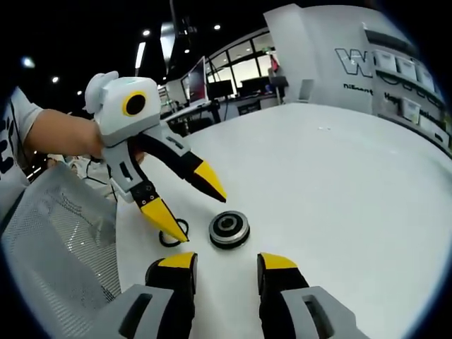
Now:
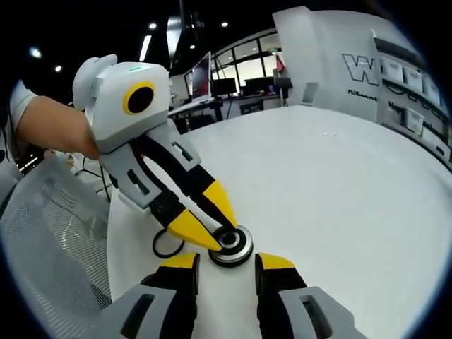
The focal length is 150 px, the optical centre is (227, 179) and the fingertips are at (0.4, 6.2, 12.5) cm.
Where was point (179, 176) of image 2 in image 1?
[174, 162]
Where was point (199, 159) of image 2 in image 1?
[189, 147]
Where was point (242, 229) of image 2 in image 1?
[239, 214]
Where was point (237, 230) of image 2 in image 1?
[234, 215]
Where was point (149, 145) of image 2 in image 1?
[146, 142]
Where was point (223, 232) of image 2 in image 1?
[222, 217]
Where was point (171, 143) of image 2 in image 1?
[165, 138]
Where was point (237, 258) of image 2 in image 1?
[235, 239]
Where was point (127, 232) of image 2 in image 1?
[135, 229]
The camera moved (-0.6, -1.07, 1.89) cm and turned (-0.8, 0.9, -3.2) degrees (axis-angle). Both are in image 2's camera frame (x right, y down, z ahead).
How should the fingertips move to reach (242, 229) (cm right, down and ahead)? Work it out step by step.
In image 1: (239, 214)
Lens distortion: small
With the camera's turn undone = (239, 214) rotated by (0.8, -0.9, 3.2) degrees = (235, 212)
Shift in y = 212 - 229 = -17 px
Pixels from centre = 212 - 179 = 33 px
Depth = (focal length · move down - pixels from centre · move ahead) / shift = (150 · (-1.07) - 33 · 1.89) / (-17) = (-160.5 - 62.37) / (-17) = -222.87 / (-17) = 13.1 cm
Right of the camera ≈ 1.4 cm
Down from the camera ≈ 4.5 cm
From the fingertips = (right, down, depth) - fingertips = (1.4, 4.5, 13.1) - (0.4, 6.2, 12.5) = (1.0, -1.7, 0.6) cm
Would closing now pinch that exact spot? maybe
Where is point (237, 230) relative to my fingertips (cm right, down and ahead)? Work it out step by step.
In image 1: (234, 215)
Lens distortion: too large to triangulate
Depth by eye ≈ 13.7 cm
Right of the camera ≈ 1.0 cm
Down from the camera ≈ 4.9 cm
From the fingertips = (right, down, depth) - fingertips = (1.0, 4.9, 13.7) - (0.4, 6.2, 12.5) = (0.6, -1.3, 1.2) cm
Would closing now pinch that exact spot? maybe
